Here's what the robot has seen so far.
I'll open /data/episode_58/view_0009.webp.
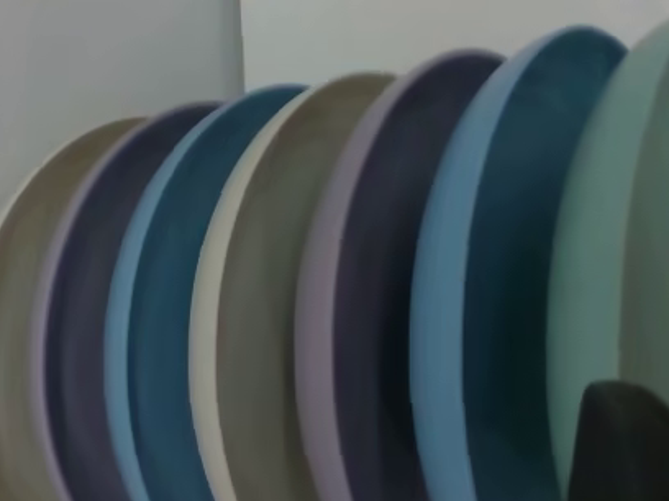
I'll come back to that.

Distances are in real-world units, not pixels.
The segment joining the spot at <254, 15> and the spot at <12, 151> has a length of 17 centimetres.
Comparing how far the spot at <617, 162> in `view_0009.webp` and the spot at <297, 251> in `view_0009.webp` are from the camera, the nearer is the spot at <617, 162> in `view_0009.webp`.
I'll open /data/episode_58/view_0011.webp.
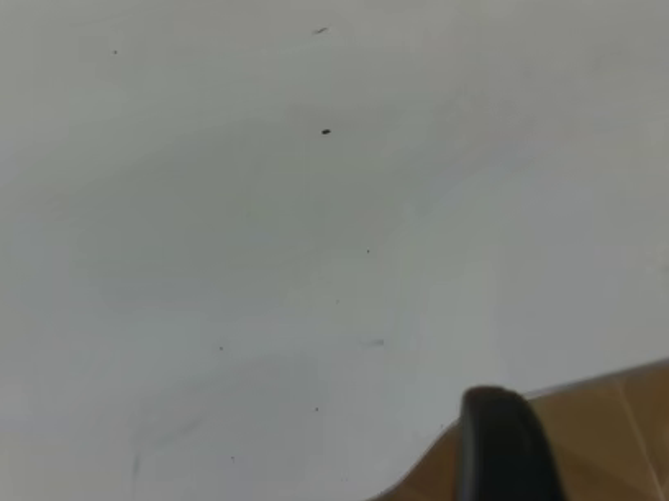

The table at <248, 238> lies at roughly 43 centimetres from the camera.
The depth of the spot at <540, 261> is 43 centimetres.
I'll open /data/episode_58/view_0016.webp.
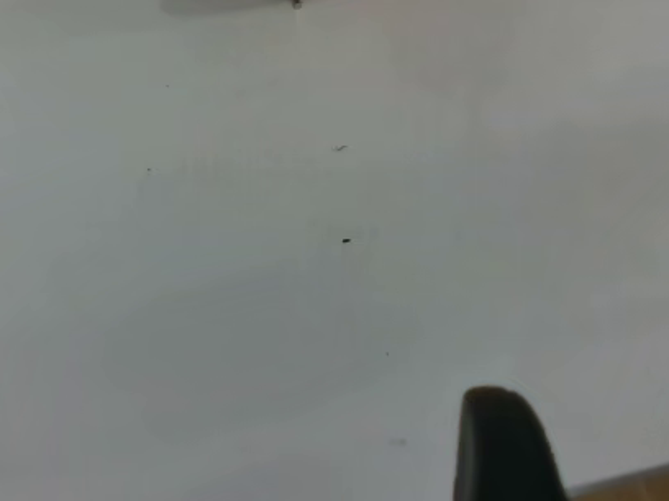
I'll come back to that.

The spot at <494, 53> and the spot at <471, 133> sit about 5 centimetres from each other.
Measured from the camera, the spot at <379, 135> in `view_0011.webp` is 45 centimetres away.
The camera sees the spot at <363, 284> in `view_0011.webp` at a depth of 43 centimetres.
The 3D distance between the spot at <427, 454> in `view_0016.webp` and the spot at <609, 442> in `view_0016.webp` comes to 8 centimetres.
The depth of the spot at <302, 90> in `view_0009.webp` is 37 centimetres.
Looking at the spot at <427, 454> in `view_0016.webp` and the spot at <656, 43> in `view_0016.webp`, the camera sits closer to the spot at <427, 454> in `view_0016.webp`.
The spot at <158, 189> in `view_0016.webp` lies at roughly 49 centimetres from the camera.
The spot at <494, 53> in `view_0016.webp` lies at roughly 52 centimetres from the camera.
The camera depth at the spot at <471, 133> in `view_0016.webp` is 50 centimetres.
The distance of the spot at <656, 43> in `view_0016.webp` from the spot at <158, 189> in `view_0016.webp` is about 26 centimetres.
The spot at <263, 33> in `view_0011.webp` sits 46 centimetres from the camera.
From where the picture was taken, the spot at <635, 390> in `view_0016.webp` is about 44 centimetres away.
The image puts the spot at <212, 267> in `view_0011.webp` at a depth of 43 centimetres.
